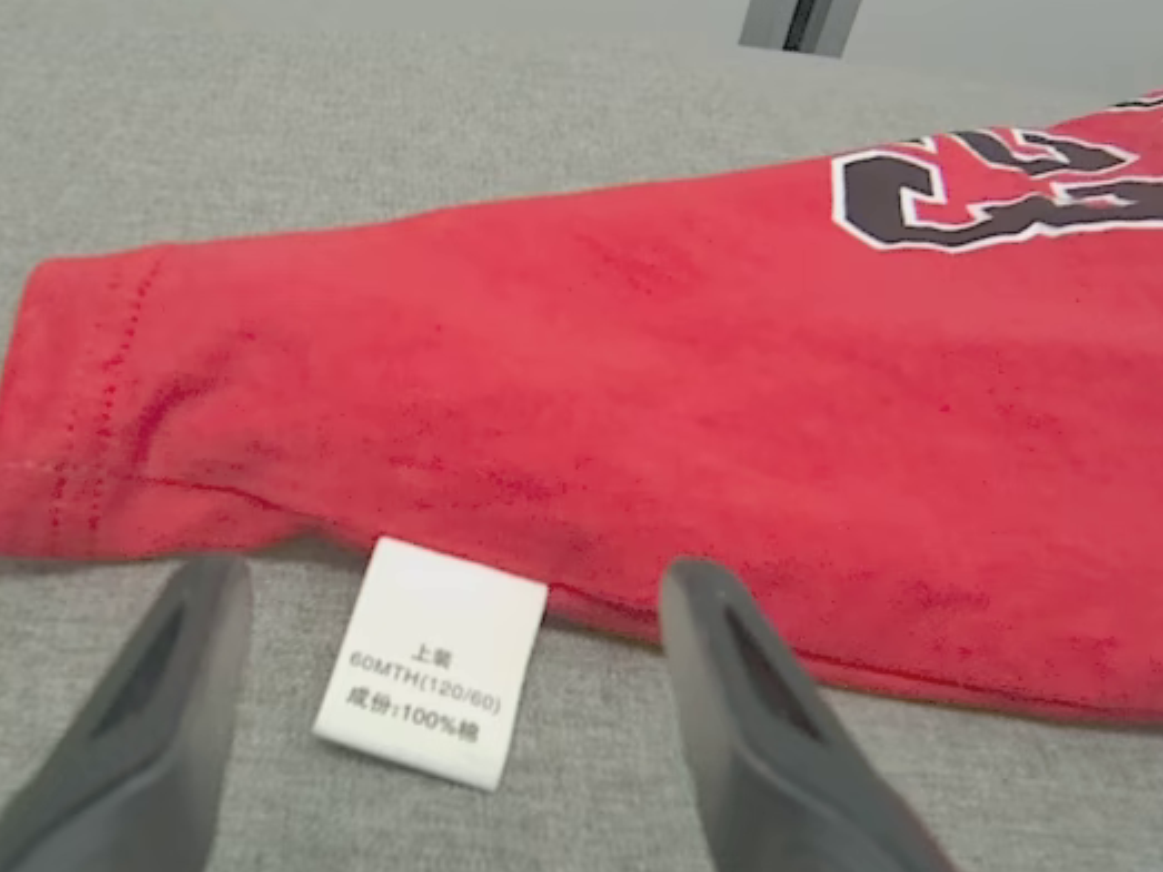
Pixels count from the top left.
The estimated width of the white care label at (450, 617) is 0.03 m.
